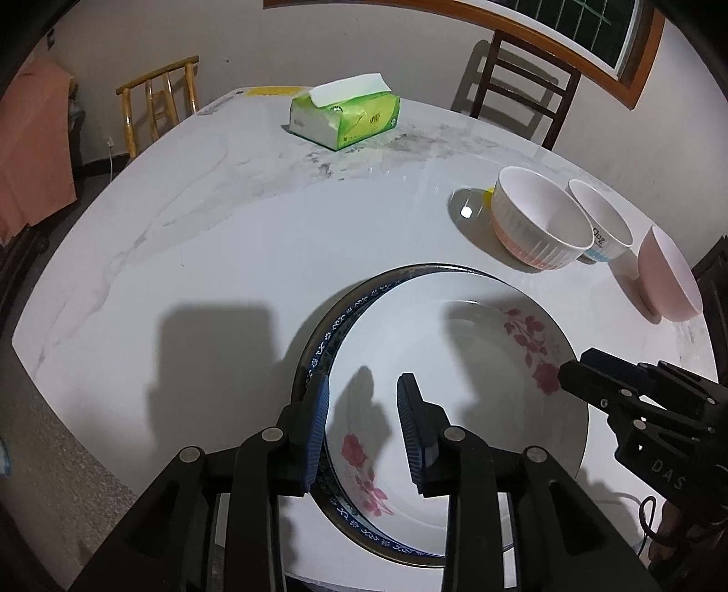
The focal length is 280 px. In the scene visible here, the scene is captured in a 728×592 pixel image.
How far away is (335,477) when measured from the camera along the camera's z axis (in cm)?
11.1

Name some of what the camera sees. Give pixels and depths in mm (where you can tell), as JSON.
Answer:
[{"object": "wood-framed window", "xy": [587, 32]}, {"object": "bamboo chair", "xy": [159, 100]}, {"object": "white marble-patterned dining table", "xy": [204, 237], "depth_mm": 229}]

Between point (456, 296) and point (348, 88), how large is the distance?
30.6cm

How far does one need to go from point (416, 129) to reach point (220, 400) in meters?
0.447

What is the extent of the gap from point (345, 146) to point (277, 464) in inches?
13.94

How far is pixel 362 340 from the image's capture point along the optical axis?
0.504 feet

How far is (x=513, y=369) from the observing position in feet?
0.574

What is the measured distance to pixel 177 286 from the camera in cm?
20.1

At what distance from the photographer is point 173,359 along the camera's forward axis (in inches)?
6.73

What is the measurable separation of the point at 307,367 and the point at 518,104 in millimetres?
1220

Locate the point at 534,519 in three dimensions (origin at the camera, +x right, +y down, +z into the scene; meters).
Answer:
(0.041, 0.050, 0.043)

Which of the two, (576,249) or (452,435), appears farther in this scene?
(576,249)

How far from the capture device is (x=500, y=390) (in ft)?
0.561

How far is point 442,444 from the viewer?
7.4 cm

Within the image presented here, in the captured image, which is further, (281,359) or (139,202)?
(139,202)

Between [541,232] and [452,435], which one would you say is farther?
[541,232]

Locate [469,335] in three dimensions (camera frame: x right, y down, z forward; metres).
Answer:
(0.074, 0.018, 0.185)

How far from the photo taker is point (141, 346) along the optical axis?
17.1cm
